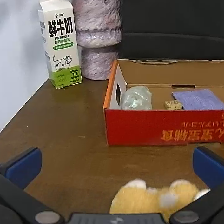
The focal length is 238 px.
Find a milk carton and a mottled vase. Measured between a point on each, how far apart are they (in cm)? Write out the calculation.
Milk carton: pixel (61, 42), depth ~ 55.0 cm
Mottled vase: pixel (97, 31), depth ~ 55.7 cm
Offset in the image plane ~ 9.0 cm
Depth offset = 55.7 - 55.0 = 0.7 cm
Distance = sqrt(offset in the image plane**2 + depth offset**2) = sqrt(9.0**2 + 0.7**2) = 9.0 cm
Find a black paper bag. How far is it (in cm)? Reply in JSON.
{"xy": [174, 6], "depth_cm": 51.7}
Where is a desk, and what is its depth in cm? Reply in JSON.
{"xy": [62, 133], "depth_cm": 42.5}
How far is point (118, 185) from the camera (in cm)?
30.9
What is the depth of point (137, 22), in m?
0.549
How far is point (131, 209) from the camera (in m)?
0.218
